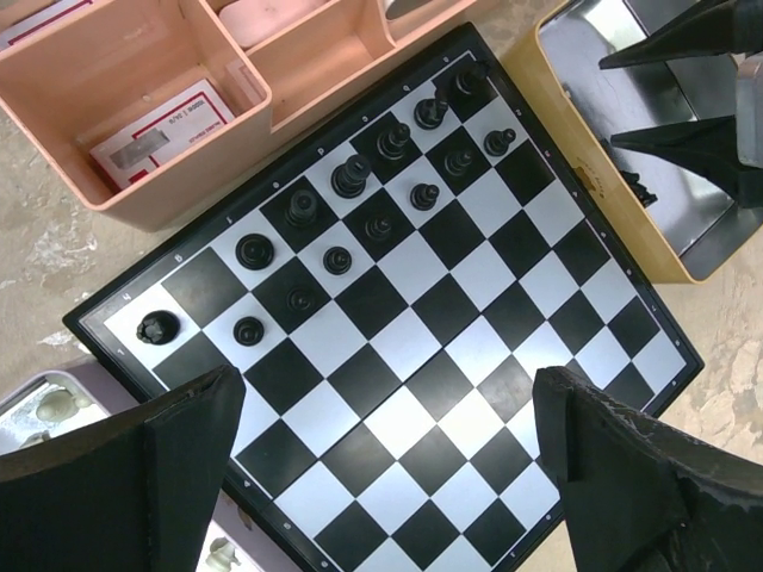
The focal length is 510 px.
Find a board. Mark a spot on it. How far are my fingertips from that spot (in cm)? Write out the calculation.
Where the fingertips would meet: pixel (394, 377), depth ≈ 14.8 cm
Board: pixel (386, 477), depth ≈ 29.6 cm
Forward = object depth - fingertip depth = 29.6 - 14.8 = 14.8 cm
Right of the fingertips ≈ -1.2 cm
Down from the fingertips ≈ 8.3 cm
Straight-line distance = sqrt(forward^2 + right^2 + down^2) = sqrt(14.8^2 + (-1.2)^2 + 8.3^2) = 17.0 cm
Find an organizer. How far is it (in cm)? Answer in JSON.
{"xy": [78, 80], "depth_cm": 22.0}
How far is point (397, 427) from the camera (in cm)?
29.7
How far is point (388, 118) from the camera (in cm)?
29.4
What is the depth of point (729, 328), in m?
0.39
